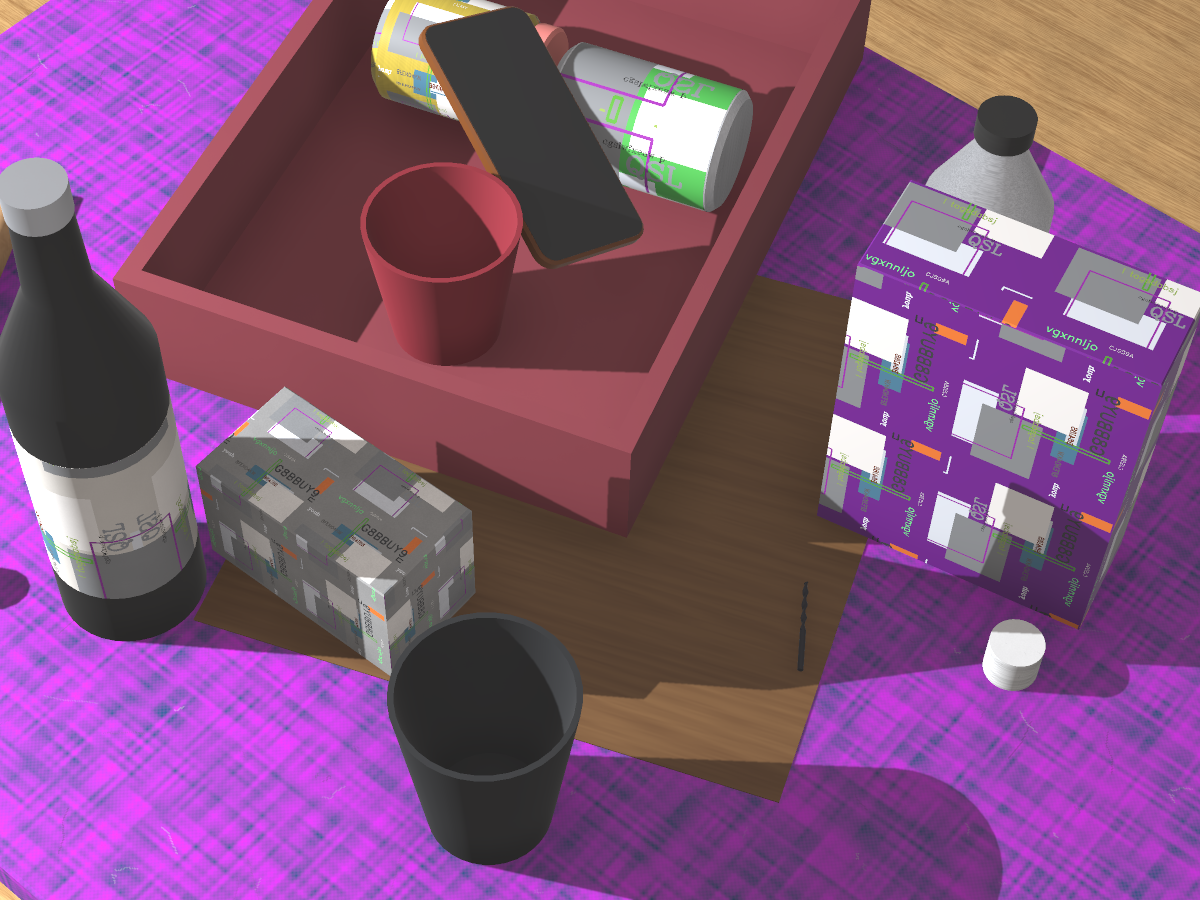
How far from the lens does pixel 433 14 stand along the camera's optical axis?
1369mm

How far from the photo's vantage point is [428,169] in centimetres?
127.6

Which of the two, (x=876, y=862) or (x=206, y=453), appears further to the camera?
(x=206, y=453)

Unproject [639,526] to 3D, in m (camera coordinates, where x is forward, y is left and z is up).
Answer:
(1.242, -0.021, -0.041)

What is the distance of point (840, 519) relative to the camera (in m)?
1.24

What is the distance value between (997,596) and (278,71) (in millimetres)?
509

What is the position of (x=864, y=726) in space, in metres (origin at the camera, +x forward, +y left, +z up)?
(1.171, -0.134, -0.140)

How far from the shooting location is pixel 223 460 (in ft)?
3.83

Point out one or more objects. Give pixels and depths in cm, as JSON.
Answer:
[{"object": "box", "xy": [1000, 399], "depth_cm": 110.4}]

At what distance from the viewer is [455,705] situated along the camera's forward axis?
1.12m

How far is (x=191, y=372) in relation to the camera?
128.2cm

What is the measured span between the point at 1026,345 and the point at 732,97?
1.078 ft

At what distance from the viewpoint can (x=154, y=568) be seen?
115.2cm

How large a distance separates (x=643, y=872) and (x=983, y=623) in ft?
0.76

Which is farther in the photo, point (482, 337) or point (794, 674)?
point (482, 337)

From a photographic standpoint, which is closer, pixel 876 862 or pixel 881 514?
pixel 876 862

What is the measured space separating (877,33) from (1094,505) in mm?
1583

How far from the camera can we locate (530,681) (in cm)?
110.3
